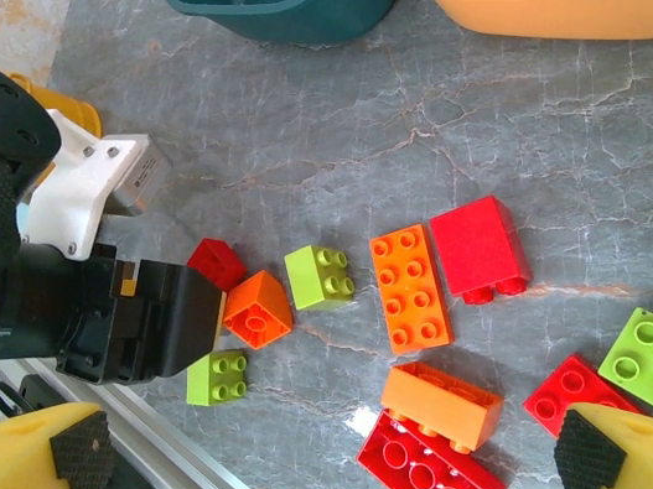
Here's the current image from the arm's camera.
1. is the lime green brick at (321, 285) narrow enough for a gripper opening of 6cm?
Yes.
2. Can you confirm whether the orange lego at (415, 312) is wider than 1.4cm?
Yes.
3. Please state how far the orange lego at (415, 312) has to travel left/right, up/down and forward/back, in directions relative to the camera, to get to the lime green brick at (321, 285). Use centimeters.
4.9 to the left; 1.3 up; 0.7 forward
